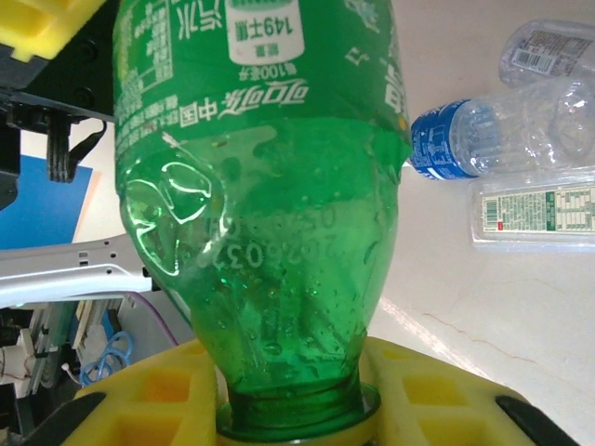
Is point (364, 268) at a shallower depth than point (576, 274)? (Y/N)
Y
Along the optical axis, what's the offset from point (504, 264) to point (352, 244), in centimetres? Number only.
-24.5
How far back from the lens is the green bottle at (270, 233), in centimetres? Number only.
6.2
